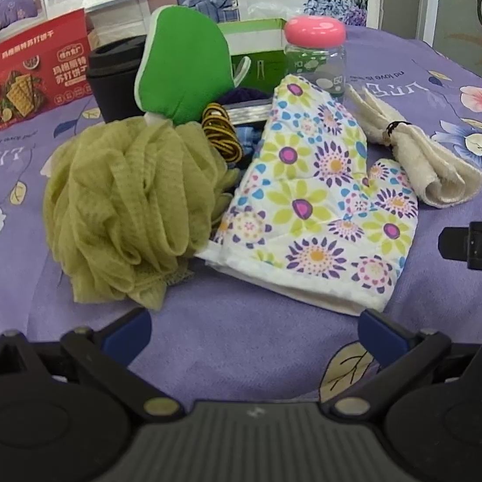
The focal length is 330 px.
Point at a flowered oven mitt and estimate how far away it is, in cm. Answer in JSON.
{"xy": [319, 200], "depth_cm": 21.5}
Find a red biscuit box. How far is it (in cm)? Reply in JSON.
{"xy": [34, 73], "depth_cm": 41.7}
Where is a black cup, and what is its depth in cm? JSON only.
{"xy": [115, 77], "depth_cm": 25.5}
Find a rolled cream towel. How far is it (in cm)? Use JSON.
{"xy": [419, 151], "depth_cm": 23.8}
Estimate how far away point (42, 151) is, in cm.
36.1
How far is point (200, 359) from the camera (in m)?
0.17
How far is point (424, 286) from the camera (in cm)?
19.4
